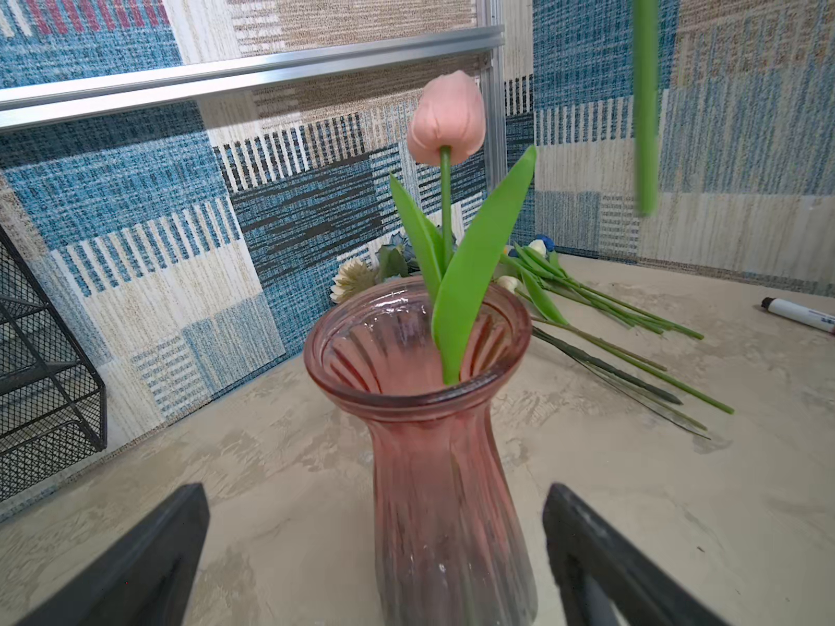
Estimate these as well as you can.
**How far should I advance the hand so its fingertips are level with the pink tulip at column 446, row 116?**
approx. 11.2 centimeters

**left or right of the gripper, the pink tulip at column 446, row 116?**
right

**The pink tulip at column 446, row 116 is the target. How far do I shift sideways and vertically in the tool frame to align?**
3.2 centimeters to the right, 8.7 centimeters up

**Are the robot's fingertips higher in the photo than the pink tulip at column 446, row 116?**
no

